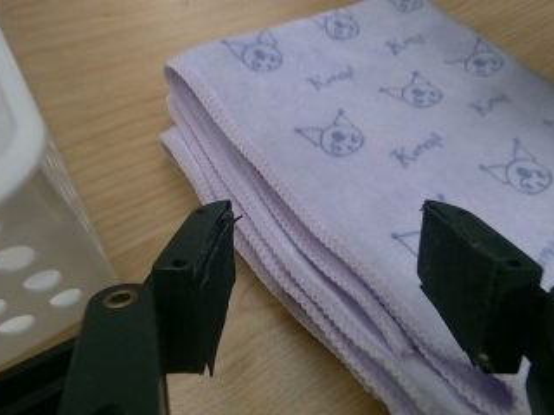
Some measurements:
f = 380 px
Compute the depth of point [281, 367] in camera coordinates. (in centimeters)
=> It's about 13.1cm away.
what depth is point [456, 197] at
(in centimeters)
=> 14.8cm from the camera.
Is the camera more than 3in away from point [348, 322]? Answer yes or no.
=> yes
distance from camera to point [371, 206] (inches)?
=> I'd estimate 5.6in.
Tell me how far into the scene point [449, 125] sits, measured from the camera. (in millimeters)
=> Point [449, 125] sits about 170mm away.
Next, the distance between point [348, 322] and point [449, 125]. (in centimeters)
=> Close to 10.7cm.
